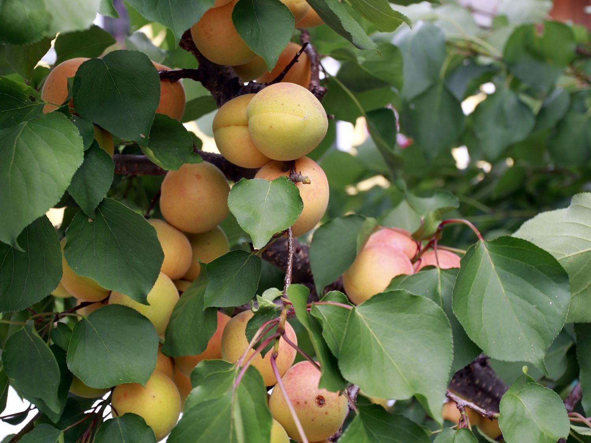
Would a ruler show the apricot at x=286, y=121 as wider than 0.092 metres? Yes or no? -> no
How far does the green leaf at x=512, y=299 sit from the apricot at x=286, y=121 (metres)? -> Approximately 0.160 metres.
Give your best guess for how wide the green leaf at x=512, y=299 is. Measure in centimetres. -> About 6.4 centimetres, judging by the image.
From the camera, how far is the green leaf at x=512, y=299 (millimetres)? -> I'd estimate 471 millimetres.
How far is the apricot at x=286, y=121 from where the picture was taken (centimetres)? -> Depth: 43.4 centimetres.
